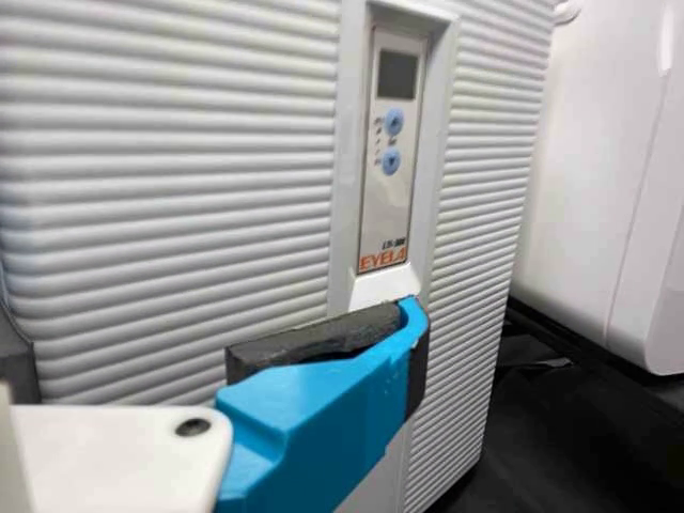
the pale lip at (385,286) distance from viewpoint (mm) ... 259
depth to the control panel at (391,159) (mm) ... 240
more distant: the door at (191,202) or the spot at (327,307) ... spot at (327,307)
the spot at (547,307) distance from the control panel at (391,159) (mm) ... 221
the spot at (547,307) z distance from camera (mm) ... 386
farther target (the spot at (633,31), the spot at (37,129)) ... spot at (633,31)
